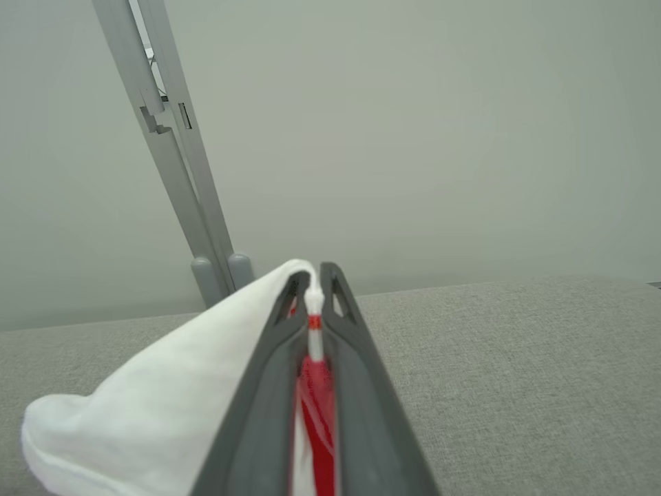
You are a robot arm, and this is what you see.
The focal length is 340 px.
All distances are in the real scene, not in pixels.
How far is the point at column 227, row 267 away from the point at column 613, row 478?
54.7 cm.

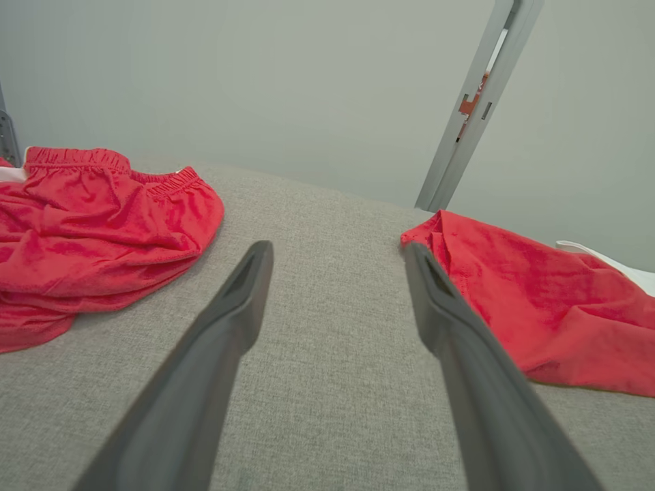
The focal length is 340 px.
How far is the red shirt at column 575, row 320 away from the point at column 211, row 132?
69.8 cm.

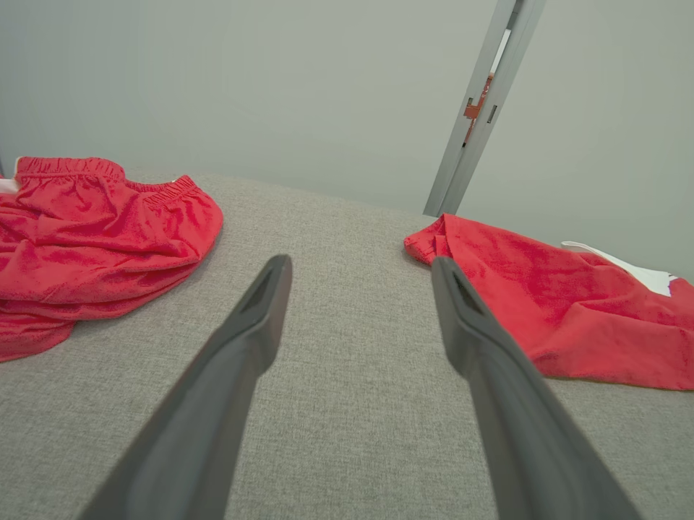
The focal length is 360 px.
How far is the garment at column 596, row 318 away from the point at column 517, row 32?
56.4 cm.

